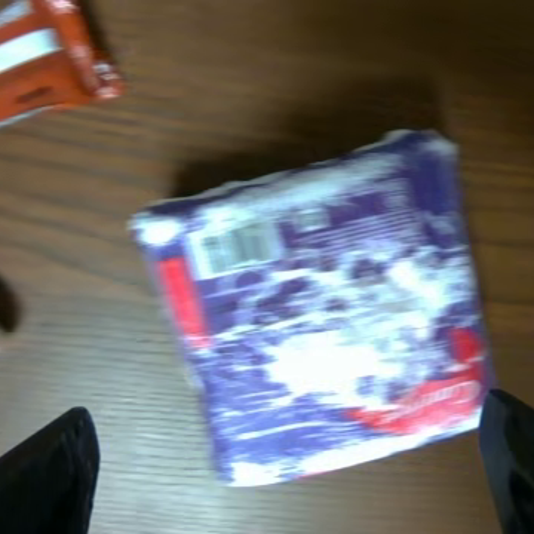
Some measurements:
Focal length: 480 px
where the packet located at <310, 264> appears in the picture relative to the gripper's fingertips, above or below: above
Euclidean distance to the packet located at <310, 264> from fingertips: 9.8 cm
